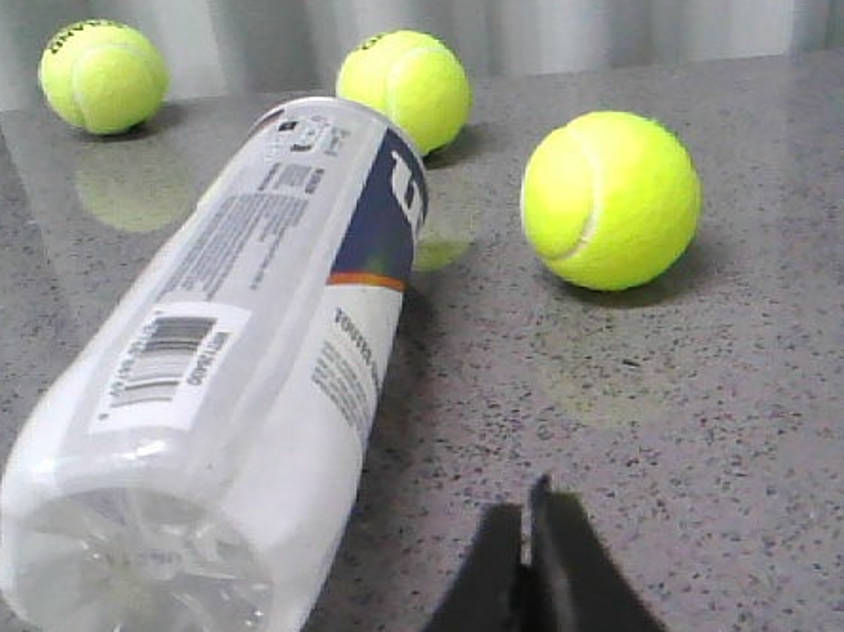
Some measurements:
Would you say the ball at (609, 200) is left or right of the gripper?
From what I can see, right.
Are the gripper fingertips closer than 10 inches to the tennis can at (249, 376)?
Yes.
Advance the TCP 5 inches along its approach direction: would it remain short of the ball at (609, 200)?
Yes.
